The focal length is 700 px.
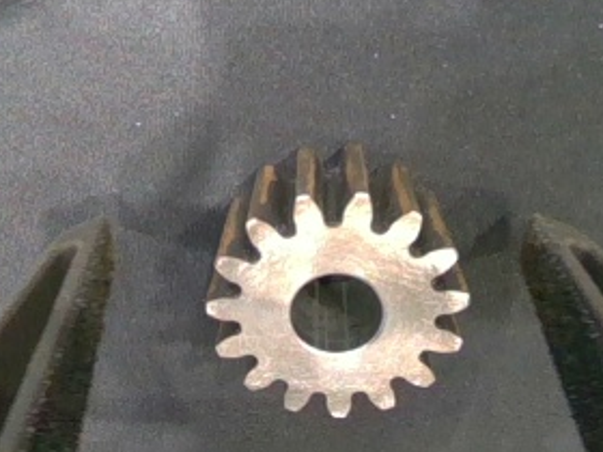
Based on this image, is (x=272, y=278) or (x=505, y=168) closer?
(x=272, y=278)

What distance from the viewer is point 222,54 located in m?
0.121

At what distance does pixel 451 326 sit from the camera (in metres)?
0.115

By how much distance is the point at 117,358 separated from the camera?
0.148 meters

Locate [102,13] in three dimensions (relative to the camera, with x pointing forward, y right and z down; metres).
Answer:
(0.118, -0.034, -0.036)

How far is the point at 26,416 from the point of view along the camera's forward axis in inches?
3.01

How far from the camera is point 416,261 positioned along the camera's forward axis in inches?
4.18

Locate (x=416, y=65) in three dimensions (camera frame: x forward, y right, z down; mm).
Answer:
(121, 19, -27)

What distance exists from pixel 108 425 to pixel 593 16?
0.126m

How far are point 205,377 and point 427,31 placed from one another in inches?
3.26

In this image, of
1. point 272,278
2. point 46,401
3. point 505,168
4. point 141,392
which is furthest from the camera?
point 141,392

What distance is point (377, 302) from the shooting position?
0.116 m

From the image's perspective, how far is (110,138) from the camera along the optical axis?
127mm

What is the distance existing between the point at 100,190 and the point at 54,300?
33 mm

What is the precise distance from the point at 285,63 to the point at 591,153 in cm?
5.6

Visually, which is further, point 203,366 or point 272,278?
point 203,366

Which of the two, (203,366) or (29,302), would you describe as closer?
(29,302)

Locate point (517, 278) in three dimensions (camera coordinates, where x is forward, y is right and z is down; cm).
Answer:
(13.8, 4.1, 1.0)

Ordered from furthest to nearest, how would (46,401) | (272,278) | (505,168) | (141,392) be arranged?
(141,392), (505,168), (272,278), (46,401)

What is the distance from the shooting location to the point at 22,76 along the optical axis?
0.403 feet

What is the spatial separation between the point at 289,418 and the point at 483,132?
74 millimetres

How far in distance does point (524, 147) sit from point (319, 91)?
37 mm

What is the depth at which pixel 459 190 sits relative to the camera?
130mm
